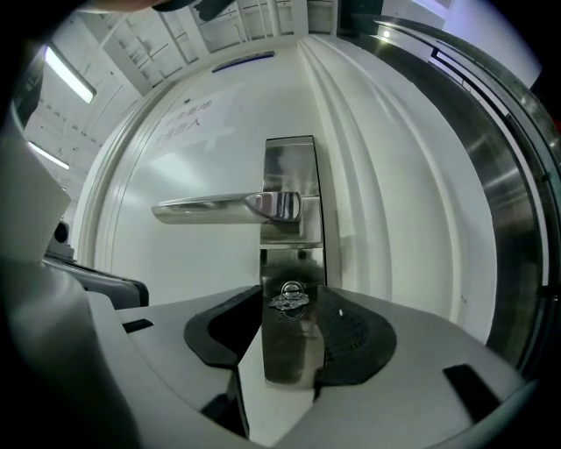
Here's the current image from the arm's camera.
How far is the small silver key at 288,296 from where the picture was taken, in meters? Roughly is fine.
The small silver key at 288,296 sits about 0.11 meters away.
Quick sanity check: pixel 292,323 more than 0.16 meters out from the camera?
No
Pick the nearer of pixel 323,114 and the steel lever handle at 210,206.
That would be the steel lever handle at 210,206.
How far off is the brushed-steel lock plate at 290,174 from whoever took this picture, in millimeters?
Roughly 147 millimeters.
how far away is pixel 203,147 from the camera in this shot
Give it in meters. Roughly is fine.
Around 0.19 meters.
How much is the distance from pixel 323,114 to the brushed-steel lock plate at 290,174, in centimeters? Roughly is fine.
Looks like 12 centimeters.
